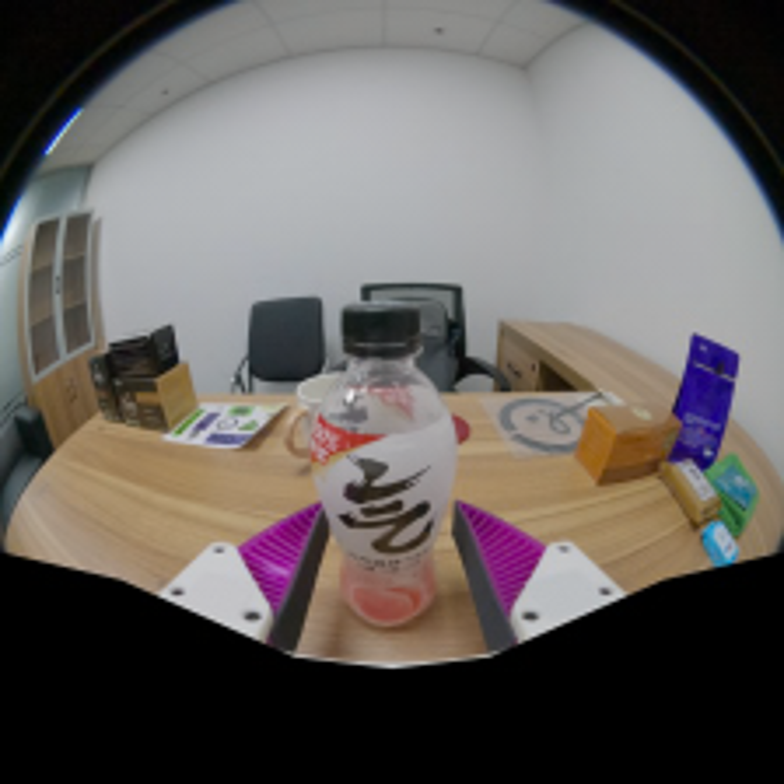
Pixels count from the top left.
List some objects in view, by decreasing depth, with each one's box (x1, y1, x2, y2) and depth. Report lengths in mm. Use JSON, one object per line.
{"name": "black office chair", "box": [231, 298, 329, 392], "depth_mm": 1332}
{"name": "black office chair", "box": [360, 284, 511, 392], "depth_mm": 1101}
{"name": "wooden cabinet", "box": [497, 322, 592, 392], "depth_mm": 1005}
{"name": "black box", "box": [112, 364, 200, 430], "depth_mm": 389}
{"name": "white mug", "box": [287, 371, 340, 458], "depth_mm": 380}
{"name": "black box", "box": [108, 326, 178, 378], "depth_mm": 363}
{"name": "orange cardboard box", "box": [574, 402, 679, 483], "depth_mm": 263}

